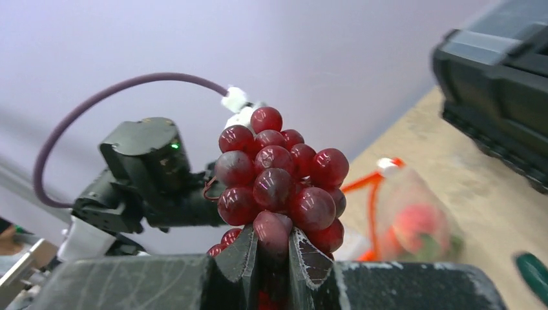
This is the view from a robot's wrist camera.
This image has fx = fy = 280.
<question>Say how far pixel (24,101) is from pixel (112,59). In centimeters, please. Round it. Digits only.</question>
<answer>19</answer>
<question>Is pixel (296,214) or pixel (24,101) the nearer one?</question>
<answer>pixel (296,214)</answer>
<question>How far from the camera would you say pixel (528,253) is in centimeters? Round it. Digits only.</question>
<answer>32</answer>
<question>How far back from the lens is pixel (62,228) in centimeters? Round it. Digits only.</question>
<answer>66</answer>
